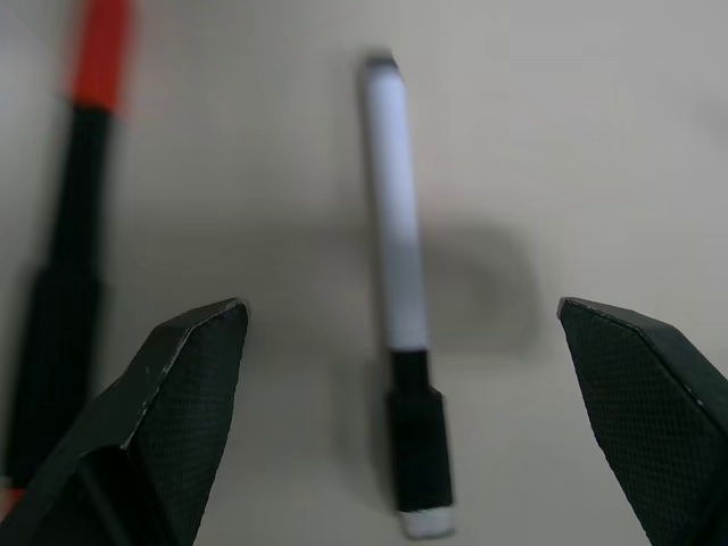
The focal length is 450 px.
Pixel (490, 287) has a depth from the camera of 108 mm.
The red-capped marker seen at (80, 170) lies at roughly 104 mm from the camera.
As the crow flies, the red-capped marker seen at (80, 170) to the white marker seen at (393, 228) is 75 mm.
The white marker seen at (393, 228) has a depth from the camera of 109 mm.
